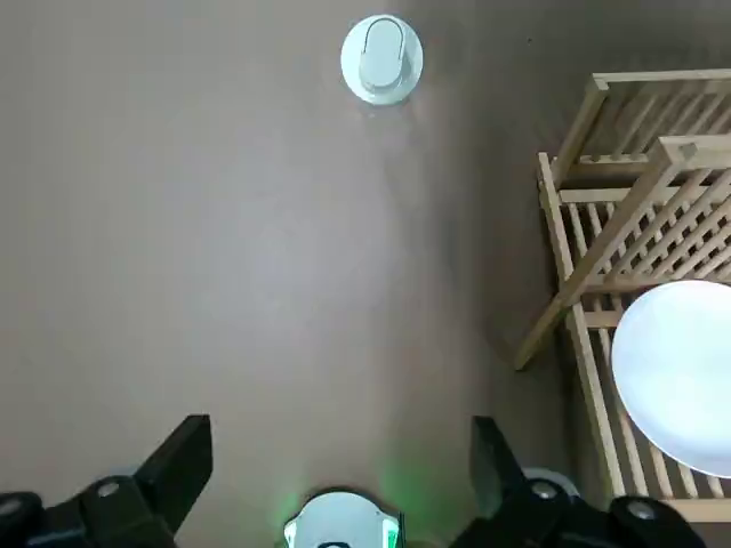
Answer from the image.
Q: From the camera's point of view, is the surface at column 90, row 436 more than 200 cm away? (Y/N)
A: N.
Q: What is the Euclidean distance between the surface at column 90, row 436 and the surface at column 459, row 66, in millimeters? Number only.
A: 754
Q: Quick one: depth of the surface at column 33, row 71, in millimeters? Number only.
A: 528
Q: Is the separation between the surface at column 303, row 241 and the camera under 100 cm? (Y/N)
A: Y.
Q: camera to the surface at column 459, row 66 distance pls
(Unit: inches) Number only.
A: 20.6
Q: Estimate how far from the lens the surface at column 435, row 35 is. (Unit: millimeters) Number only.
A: 513
